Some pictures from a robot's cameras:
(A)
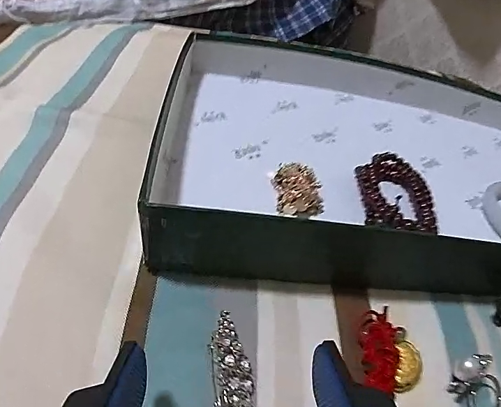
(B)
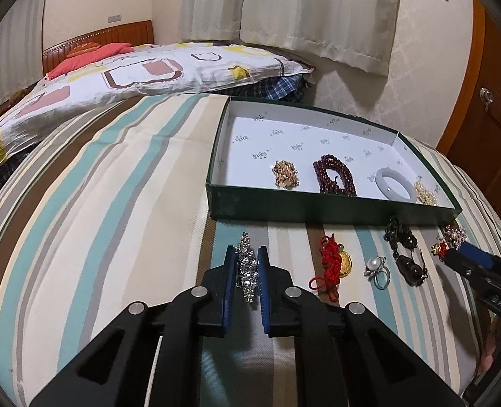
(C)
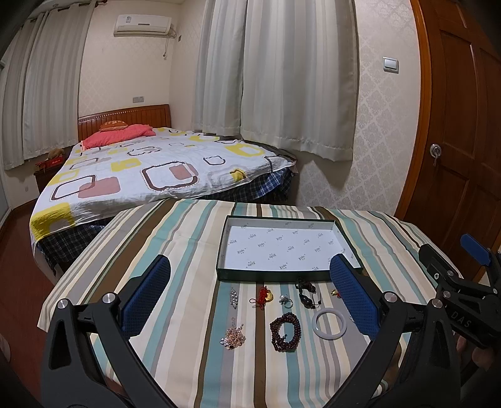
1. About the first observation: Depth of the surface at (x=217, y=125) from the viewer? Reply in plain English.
Around 271 mm.
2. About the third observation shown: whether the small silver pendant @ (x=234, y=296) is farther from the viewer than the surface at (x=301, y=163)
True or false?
False.
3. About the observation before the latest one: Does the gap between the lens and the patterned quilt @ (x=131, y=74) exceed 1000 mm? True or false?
False.
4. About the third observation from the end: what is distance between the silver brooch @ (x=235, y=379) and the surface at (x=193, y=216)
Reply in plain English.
It comes to 60 mm.
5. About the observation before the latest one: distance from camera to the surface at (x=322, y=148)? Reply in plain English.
I'd estimate 266 mm.
